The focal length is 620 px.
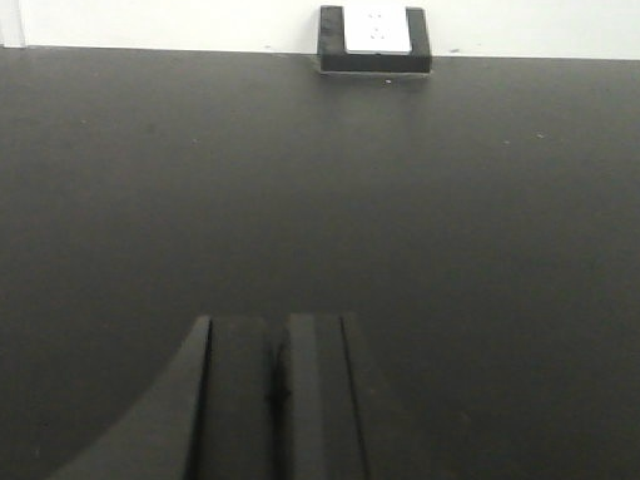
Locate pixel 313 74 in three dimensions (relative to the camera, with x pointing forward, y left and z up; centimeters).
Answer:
(78.7, 0.8, 21.4)

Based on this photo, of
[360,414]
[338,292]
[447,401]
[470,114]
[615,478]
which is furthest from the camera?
[470,114]

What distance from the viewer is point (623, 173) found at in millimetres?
575

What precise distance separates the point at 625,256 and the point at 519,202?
91mm

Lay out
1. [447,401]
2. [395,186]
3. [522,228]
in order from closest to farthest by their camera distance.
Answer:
[447,401], [522,228], [395,186]

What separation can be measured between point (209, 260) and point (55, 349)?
0.378ft

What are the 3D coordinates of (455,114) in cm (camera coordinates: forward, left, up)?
(68.5, -14.8, 13.8)

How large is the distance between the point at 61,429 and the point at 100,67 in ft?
1.924

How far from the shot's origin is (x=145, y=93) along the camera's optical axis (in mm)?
686

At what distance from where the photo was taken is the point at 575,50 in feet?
2.993

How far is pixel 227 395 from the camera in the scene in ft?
0.314

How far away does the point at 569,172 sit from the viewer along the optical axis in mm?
571

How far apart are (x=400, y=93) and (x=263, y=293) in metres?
0.433

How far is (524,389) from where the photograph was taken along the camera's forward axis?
333 mm

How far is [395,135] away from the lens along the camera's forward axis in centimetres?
62.3

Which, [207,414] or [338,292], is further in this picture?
[338,292]

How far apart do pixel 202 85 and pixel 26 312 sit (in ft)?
1.421

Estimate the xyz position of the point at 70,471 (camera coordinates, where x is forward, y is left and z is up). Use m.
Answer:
(0.073, 0.029, -0.027)

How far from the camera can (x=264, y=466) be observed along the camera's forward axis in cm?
8.4

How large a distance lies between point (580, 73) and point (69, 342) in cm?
76.0

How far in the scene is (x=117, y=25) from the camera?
32.32 inches

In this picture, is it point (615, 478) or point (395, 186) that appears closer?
point (615, 478)
